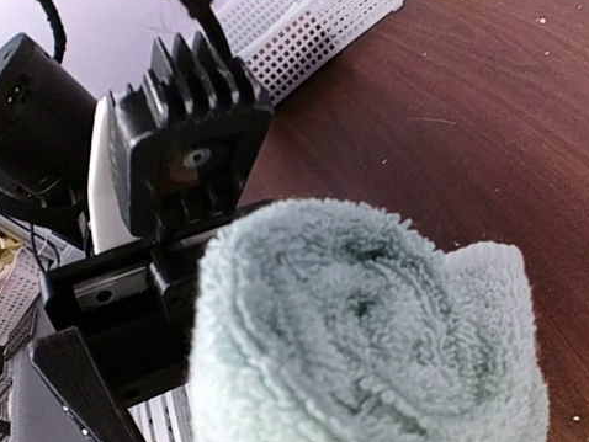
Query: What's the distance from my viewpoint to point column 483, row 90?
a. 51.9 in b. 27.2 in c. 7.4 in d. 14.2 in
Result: d
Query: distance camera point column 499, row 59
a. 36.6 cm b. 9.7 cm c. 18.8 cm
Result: a
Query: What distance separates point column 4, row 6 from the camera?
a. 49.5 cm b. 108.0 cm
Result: a
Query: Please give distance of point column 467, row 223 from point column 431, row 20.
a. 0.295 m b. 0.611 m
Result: a
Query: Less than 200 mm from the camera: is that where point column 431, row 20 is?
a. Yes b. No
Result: b
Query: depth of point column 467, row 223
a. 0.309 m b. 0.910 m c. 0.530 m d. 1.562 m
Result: a
